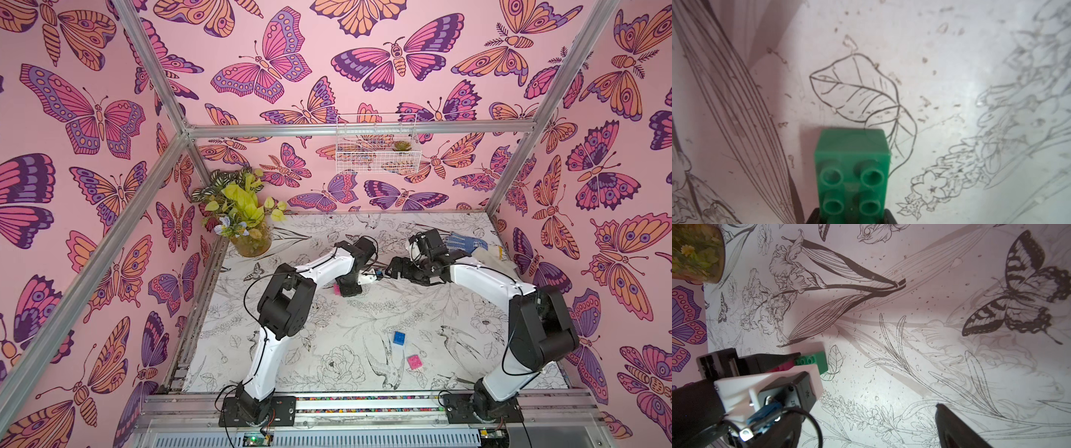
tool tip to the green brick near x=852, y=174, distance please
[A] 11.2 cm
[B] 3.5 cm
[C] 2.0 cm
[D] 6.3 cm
B
